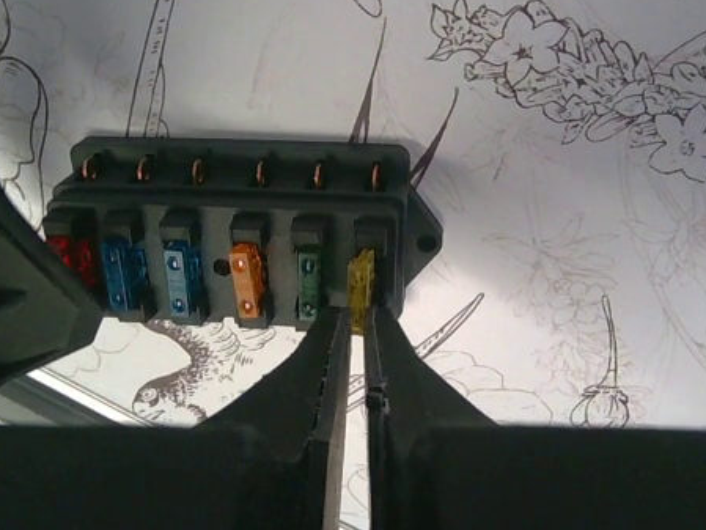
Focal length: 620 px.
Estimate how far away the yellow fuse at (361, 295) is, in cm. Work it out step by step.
Physical size ~ 2.0 cm
Edges: (361, 250), (361, 332)
Size in the image = 332 - 250 = 82 px
Depth = focal length * physical size / size in the image = 620 * 2.0 / 82 = 15.1 cm
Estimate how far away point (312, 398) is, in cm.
8.8
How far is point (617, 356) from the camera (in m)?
0.195
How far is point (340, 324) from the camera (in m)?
0.127
